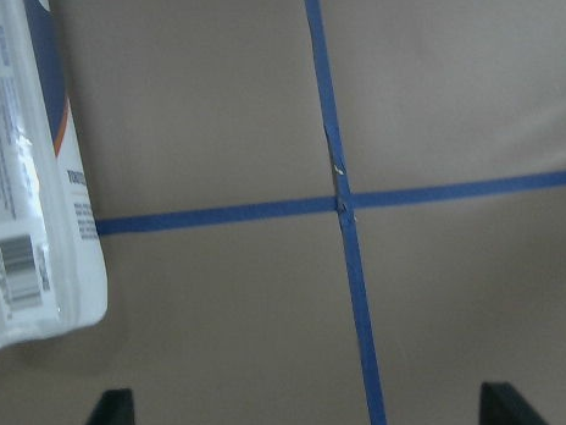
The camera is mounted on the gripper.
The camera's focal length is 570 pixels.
The actual distance between the spot at (342, 122) and the spot at (166, 327) is close to 16.3 centimeters.
The direct distance between the spot at (27, 203) and the spot at (503, 420) works out to 19.8 centimeters.
In camera coordinates, the spot at (503, 420) has a depth of 13.4 centimeters.
Between the spot at (27, 203) and the spot at (166, 327), the more distant from the lens is the spot at (166, 327).
From the look of it, the spot at (16, 198) is 23.7 centimeters from the camera.
The spot at (342, 122) is at a depth of 35.6 centimeters.
